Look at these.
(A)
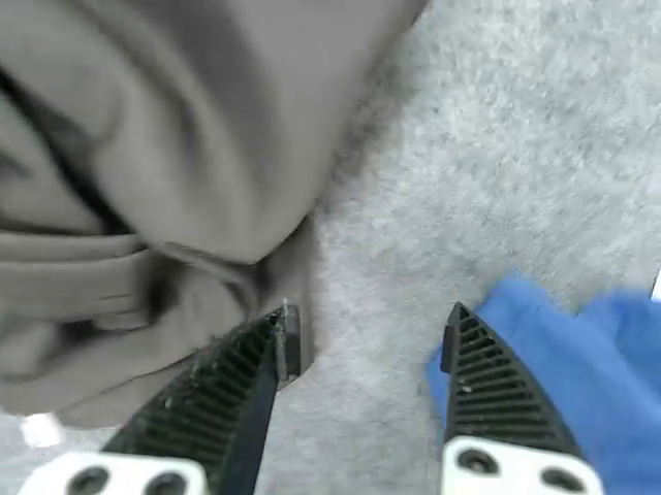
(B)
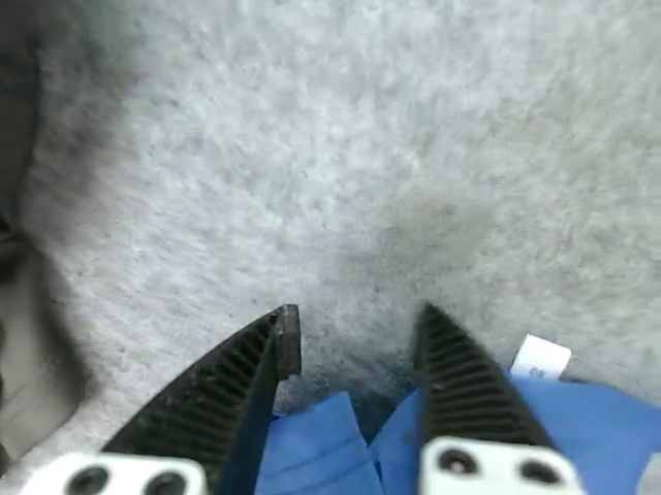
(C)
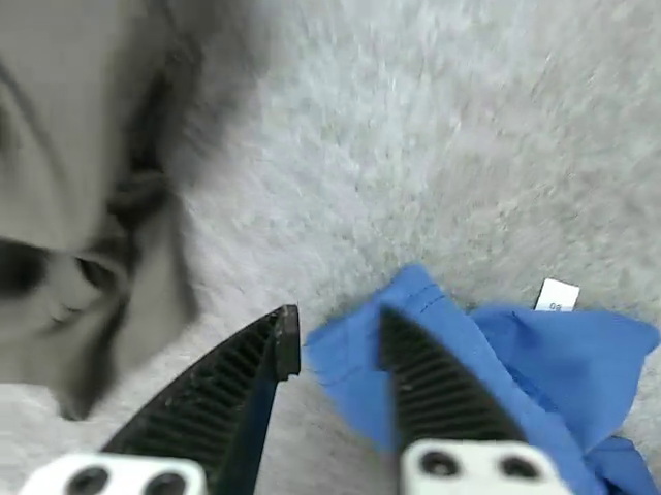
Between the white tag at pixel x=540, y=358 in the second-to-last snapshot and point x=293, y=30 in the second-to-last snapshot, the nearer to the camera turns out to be point x=293, y=30 in the second-to-last snapshot.
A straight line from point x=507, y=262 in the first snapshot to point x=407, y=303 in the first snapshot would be 4.4 cm long.
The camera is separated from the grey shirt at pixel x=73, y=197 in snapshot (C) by 13.8 cm.
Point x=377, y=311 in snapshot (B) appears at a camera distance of 14.5 cm.
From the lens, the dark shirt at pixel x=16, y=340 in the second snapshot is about 15.1 cm away.
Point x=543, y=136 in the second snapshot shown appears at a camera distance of 12.1 cm.
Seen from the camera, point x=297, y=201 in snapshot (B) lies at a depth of 12.9 cm.
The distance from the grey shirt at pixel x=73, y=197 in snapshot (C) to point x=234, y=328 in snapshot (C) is 9.0 cm.
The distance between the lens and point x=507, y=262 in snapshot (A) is 19.2 cm.
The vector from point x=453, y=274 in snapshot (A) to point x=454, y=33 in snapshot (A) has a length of 9.1 cm.
